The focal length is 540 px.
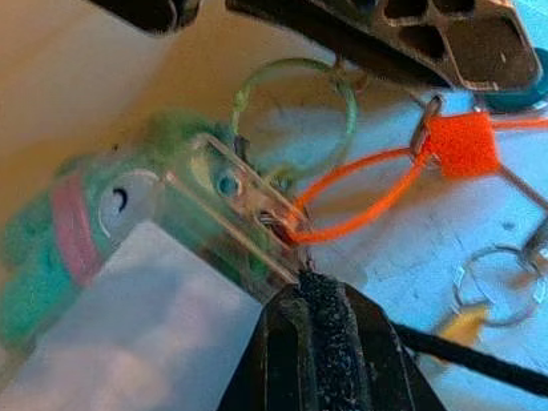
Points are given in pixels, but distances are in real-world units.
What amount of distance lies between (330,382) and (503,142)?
8.3 cm

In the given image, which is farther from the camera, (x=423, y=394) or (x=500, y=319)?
(x=500, y=319)

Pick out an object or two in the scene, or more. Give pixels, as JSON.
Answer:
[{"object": "green plush charm", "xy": [48, 266]}]

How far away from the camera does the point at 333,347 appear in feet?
0.258

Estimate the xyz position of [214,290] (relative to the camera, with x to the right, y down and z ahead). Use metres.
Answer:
(-0.013, 0.019, 0.116)

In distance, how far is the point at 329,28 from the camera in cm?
10.1

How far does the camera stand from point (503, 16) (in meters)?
0.096

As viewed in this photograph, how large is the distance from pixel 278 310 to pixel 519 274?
57 mm

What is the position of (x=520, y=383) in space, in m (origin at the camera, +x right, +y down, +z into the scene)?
(0.046, 0.033, 0.100)

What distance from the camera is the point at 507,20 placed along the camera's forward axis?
97mm

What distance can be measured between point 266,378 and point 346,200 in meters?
0.071

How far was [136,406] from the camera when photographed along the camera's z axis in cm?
10.4

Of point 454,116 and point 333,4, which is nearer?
point 333,4

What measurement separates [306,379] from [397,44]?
2.42 inches

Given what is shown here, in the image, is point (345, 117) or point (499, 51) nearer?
point (499, 51)

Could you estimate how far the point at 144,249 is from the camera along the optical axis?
116 millimetres

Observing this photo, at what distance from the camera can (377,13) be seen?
96mm

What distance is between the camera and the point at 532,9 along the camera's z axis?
148 millimetres
